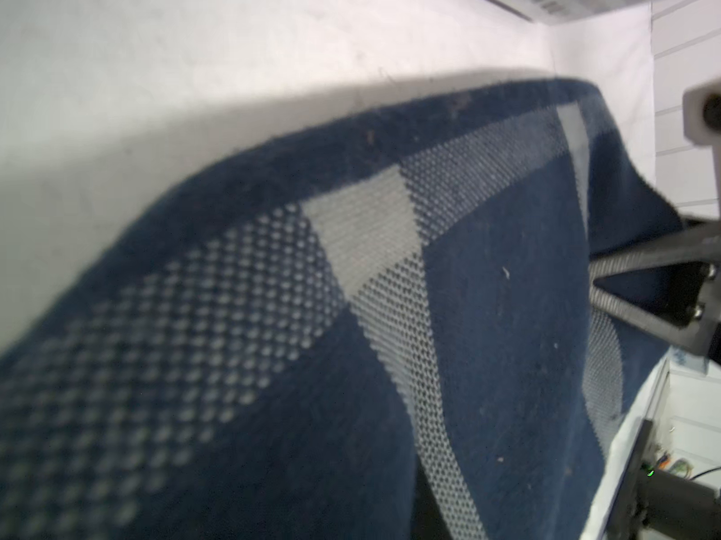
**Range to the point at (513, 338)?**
0.109 m.

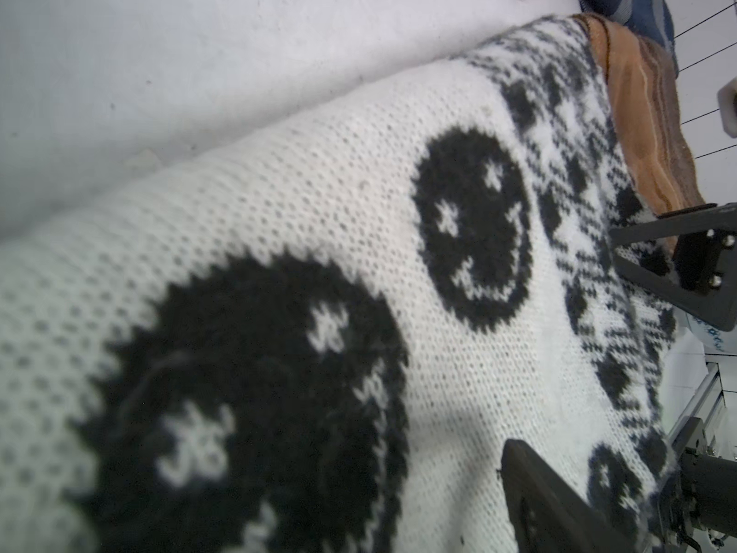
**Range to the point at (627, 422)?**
0.170 m.

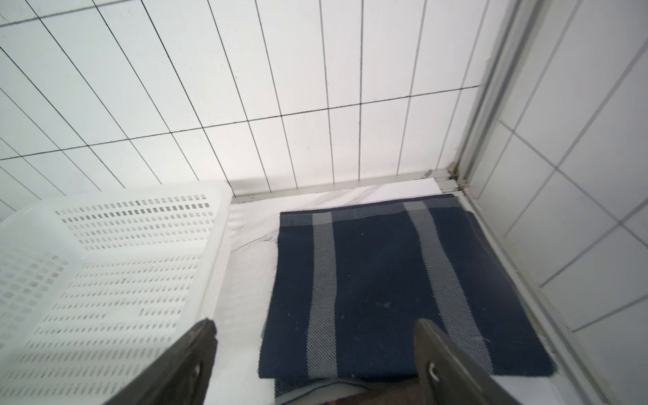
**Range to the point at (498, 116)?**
0.349 m.

